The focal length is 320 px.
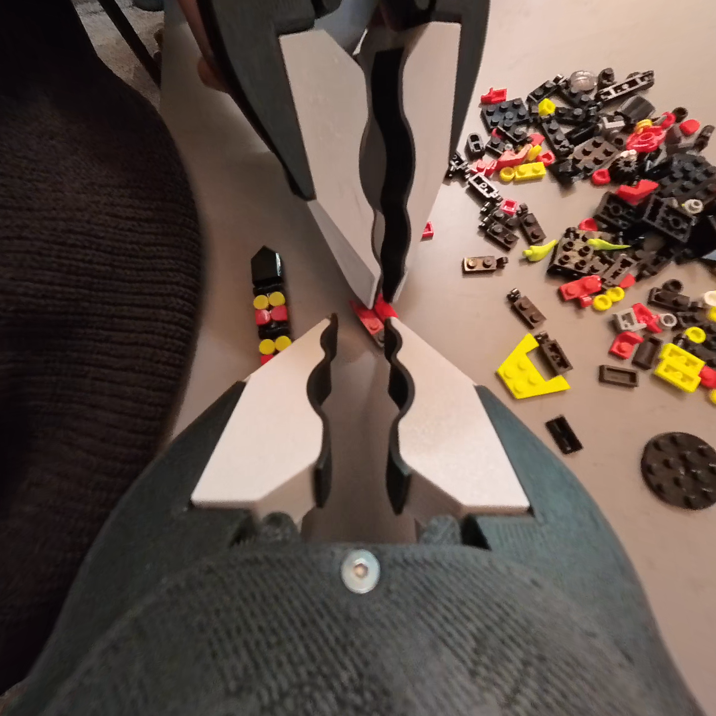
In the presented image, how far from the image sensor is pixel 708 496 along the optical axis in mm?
137

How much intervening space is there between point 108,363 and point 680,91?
1.132 ft

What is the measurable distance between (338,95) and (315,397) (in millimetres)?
91

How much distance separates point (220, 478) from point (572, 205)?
0.212 m

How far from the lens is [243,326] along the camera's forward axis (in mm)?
176

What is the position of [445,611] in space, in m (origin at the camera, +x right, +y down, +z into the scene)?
(0.012, 0.036, 0.047)

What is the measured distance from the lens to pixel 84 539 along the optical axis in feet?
0.463

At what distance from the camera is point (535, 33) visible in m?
0.199

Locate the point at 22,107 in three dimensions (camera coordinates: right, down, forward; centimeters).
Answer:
(-15.7, -11.8, 14.9)

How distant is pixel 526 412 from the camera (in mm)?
155

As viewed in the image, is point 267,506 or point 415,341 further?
point 415,341

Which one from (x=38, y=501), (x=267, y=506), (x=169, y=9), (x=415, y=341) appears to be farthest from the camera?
(x=169, y=9)

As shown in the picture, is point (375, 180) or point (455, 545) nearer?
point (455, 545)

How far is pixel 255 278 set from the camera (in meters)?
0.172

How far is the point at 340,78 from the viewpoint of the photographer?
9.2 cm

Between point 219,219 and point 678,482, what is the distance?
0.264 metres

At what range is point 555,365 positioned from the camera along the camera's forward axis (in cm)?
15.3

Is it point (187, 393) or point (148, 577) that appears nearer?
point (148, 577)

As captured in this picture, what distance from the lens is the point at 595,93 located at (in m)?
0.187

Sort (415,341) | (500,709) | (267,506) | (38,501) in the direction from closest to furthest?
(500,709) < (267,506) < (415,341) < (38,501)

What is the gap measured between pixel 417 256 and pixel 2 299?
0.585 ft

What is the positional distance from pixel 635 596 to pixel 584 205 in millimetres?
191

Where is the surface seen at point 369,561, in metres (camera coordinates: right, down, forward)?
(0.002, 0.032, 0.053)
